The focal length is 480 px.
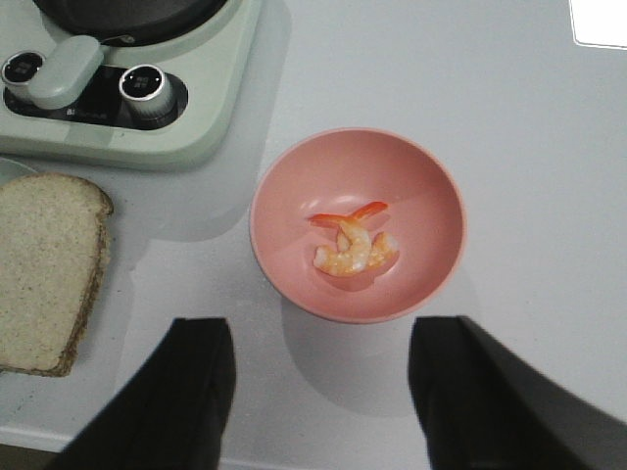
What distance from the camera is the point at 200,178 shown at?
0.387m

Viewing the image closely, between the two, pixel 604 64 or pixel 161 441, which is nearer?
pixel 161 441

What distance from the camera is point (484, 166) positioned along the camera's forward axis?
1.251 feet

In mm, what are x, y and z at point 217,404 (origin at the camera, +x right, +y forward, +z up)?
(-18, 97, -36)

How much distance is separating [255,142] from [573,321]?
26.9cm

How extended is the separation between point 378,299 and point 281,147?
15.2 cm

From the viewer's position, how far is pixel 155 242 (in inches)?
14.41

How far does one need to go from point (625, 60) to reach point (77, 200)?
46.0cm

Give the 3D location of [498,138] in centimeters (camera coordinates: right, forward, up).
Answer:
(15.1, 39.2, 6.9)

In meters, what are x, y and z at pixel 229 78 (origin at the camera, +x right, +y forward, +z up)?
(-0.059, 0.354, 0.106)

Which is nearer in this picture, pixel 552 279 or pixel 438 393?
pixel 438 393

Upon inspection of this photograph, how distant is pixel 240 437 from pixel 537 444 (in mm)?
265

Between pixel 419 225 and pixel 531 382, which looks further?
pixel 419 225

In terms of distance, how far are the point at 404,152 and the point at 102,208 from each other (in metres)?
0.212

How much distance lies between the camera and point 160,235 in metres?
0.368

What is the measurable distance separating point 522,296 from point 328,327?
0.136m

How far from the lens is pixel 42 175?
1.160 feet

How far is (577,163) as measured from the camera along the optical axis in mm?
379

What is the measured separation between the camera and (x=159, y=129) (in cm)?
33.5

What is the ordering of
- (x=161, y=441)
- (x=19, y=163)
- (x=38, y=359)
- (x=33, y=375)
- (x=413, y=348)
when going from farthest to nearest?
(x=19, y=163)
(x=33, y=375)
(x=38, y=359)
(x=413, y=348)
(x=161, y=441)

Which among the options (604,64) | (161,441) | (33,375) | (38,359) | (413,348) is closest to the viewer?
(161,441)

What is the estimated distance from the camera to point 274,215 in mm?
329

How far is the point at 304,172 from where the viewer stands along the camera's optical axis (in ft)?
1.111
